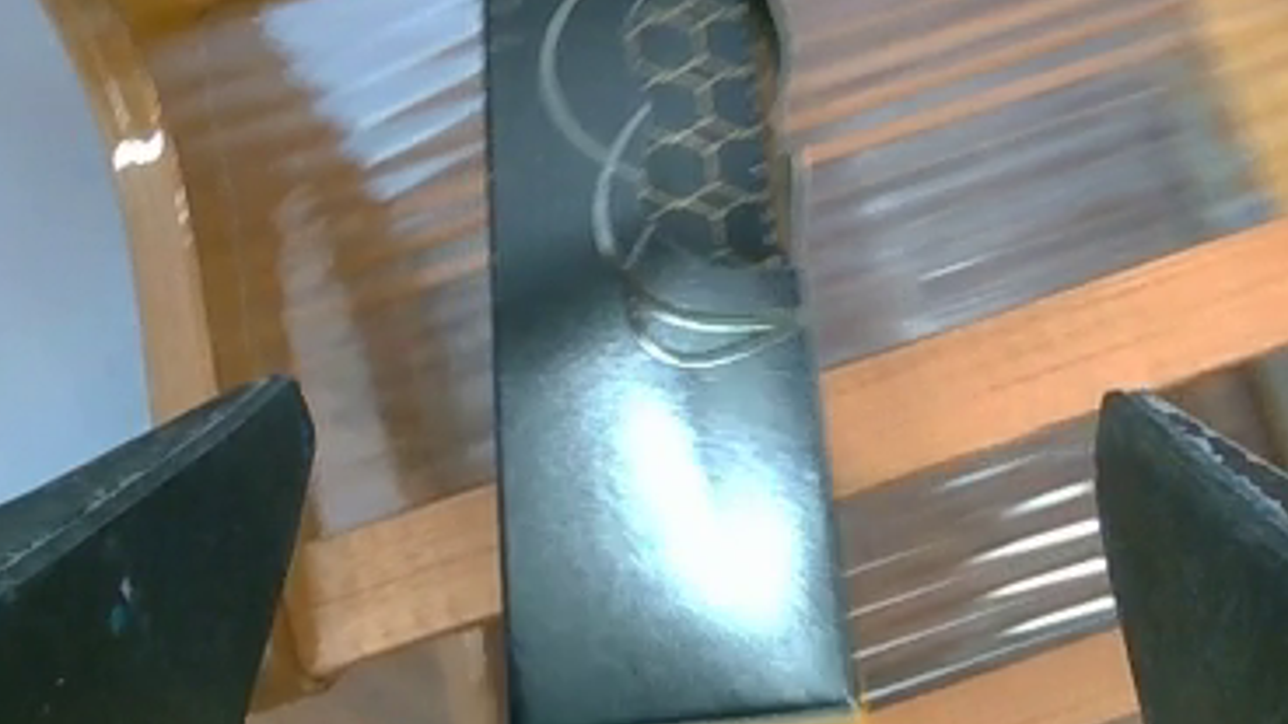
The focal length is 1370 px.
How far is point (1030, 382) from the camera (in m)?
0.213
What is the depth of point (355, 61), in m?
0.255
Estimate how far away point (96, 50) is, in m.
0.219
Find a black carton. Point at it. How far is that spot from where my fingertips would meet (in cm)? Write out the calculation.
Where the fingertips would meet: pixel (696, 422), depth: about 14.8 cm
Black carton: pixel (666, 515), depth: about 15.7 cm
Forward = object depth - fingertip depth = 15.7 - 14.8 = 0.9 cm
Right of the fingertips: about -0.4 cm
Down from the fingertips: about 1.2 cm
Straight-line distance = sqrt(forward^2 + right^2 + down^2) = sqrt(0.9^2 + (-0.4)^2 + 1.2^2) = 1.6 cm
